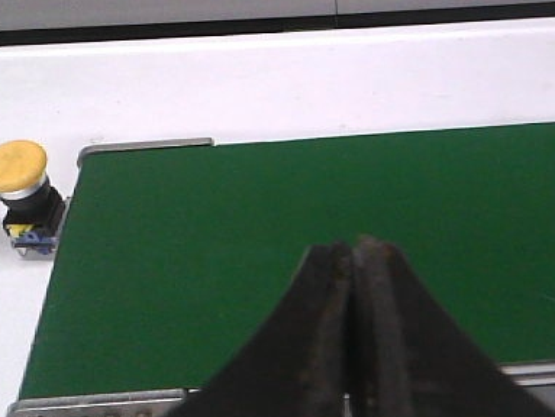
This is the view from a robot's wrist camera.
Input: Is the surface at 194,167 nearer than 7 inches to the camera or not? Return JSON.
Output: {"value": false}
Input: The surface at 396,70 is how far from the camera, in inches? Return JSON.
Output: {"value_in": 21.6}
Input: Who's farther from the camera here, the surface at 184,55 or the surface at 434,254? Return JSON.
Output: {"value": "surface at 184,55"}
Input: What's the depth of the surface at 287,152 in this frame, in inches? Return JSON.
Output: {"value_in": 16.4}
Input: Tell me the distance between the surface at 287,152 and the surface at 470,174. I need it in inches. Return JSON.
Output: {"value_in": 4.2}
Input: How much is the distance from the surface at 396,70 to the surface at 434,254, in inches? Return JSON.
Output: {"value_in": 9.1}
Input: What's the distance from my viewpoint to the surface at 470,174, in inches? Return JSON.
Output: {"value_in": 15.4}
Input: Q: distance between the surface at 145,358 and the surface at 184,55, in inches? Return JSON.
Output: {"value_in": 12.1}
